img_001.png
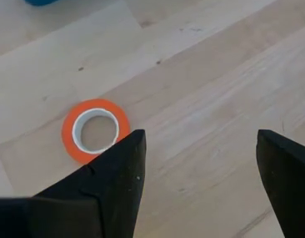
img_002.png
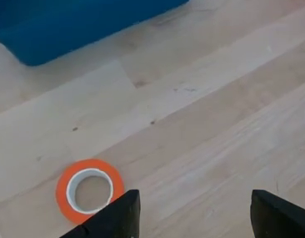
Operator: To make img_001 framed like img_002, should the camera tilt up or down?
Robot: Up.
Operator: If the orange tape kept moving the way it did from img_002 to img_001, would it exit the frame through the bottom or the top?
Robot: The top.
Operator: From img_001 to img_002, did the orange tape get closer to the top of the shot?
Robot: No.
